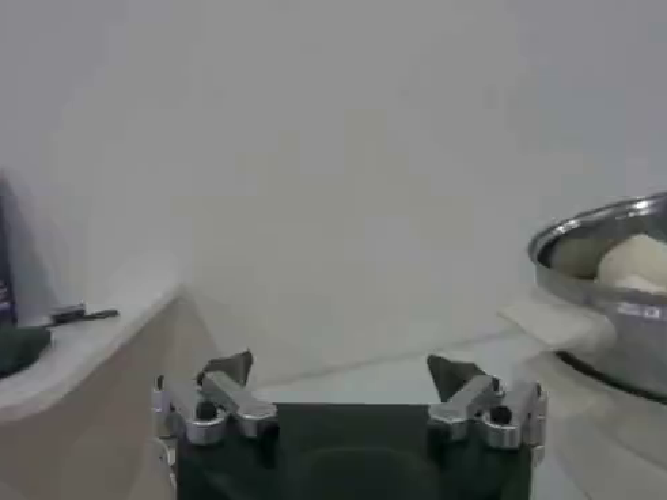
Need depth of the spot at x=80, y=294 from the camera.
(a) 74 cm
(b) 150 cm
a

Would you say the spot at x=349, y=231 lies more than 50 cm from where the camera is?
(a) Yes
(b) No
a

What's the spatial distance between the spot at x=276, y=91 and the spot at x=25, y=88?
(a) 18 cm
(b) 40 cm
b

